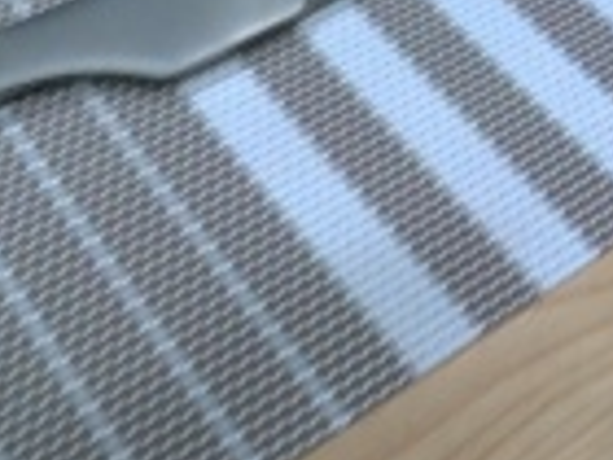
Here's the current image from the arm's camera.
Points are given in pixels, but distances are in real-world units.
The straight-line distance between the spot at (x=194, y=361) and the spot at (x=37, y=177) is 38 millimetres.
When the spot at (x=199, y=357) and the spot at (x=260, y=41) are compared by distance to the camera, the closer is the spot at (x=199, y=357).
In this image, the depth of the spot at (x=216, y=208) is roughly 139 millimetres.
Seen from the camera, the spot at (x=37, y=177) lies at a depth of 140 millimetres.
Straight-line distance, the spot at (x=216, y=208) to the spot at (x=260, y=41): 33 millimetres.
